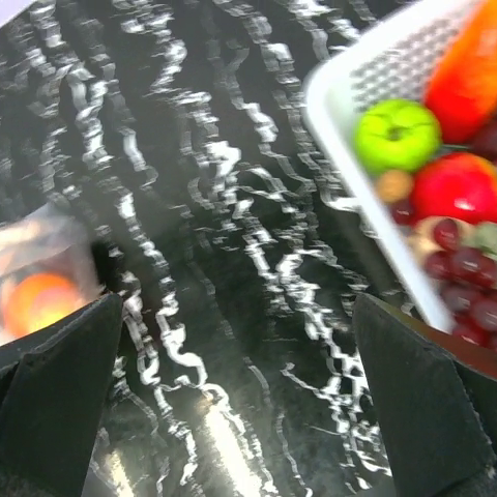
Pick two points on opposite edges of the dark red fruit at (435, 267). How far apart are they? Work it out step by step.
Actual size ~ 1.7 cm
Edges: (434, 252), (437, 279)
Size in the image = sqrt((437 - 434)**2 + (279 - 252)**2) = 27 px
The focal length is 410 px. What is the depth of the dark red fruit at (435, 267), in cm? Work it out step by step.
Distance from the camera = focal length * actual size / size in the image = 410 * 1.7 / 27 = 25.8 cm
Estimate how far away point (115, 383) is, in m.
0.430
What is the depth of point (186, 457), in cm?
39.9
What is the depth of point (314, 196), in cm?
40.6
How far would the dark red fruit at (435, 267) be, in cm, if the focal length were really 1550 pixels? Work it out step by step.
Distance from the camera = focal length * actual size / size in the image = 1550 * 1.7 / 27 = 97.6 cm
